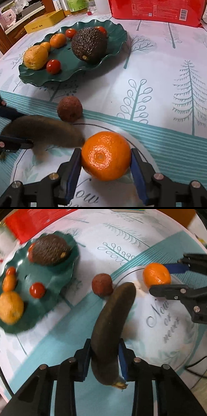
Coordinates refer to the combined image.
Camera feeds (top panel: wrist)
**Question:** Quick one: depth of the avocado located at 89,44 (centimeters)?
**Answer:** 17.7

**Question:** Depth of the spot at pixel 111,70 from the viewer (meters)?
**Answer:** 0.206

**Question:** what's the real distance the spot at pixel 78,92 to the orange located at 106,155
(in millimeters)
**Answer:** 118

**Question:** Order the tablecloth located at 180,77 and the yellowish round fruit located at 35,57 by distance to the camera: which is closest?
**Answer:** tablecloth

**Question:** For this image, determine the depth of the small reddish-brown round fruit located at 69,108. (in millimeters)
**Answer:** 147

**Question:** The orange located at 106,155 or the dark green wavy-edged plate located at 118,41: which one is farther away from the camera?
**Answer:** dark green wavy-edged plate

